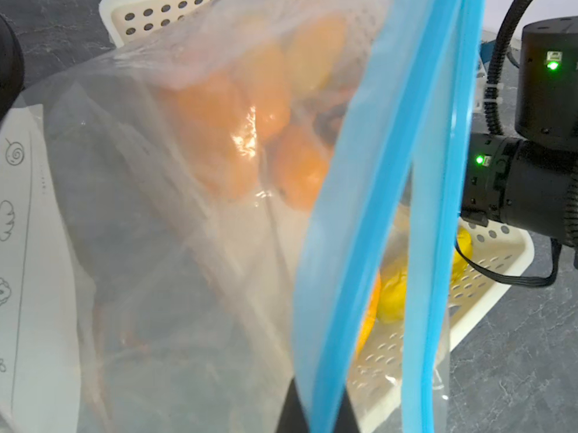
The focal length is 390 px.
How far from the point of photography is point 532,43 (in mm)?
178

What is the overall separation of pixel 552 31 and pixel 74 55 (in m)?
0.368

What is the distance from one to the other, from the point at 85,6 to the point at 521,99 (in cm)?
38.2

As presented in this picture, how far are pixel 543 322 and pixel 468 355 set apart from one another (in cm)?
12.1

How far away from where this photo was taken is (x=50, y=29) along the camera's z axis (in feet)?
1.143

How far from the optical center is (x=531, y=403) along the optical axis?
411 mm

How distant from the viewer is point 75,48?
0.352m

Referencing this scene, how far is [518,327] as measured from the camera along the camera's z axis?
17.08 inches

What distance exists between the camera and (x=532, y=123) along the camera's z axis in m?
0.191

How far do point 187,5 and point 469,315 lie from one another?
33.6cm

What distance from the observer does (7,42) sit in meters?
0.238

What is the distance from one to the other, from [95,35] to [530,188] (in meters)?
0.376

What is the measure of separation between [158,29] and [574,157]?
305mm

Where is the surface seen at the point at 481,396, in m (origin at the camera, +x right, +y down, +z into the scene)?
(0.189, 0.162, 0.394)

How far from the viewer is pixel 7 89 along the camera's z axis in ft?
0.780

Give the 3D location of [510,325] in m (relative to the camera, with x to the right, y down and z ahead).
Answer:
(0.241, 0.109, 0.430)

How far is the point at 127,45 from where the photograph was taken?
318mm

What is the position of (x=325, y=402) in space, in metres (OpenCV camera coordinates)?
(0.008, 0.035, 0.085)
